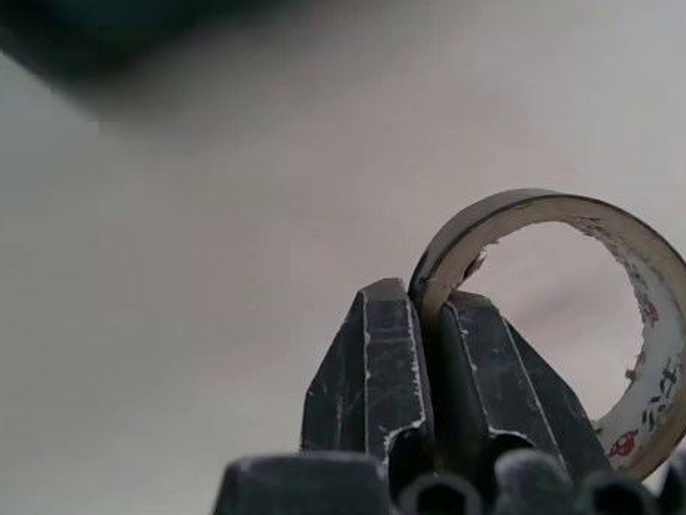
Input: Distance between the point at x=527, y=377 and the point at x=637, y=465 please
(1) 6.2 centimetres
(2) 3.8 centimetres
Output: (2) 3.8 centimetres
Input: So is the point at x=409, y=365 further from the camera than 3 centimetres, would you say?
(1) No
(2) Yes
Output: (2) Yes
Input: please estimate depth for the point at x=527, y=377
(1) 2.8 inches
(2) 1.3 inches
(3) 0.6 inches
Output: (1) 2.8 inches
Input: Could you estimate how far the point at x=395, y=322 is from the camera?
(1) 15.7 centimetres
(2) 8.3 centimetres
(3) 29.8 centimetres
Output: (2) 8.3 centimetres
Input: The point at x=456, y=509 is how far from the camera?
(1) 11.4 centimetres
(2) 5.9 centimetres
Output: (2) 5.9 centimetres
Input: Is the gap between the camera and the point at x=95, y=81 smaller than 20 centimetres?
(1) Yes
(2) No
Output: (1) Yes
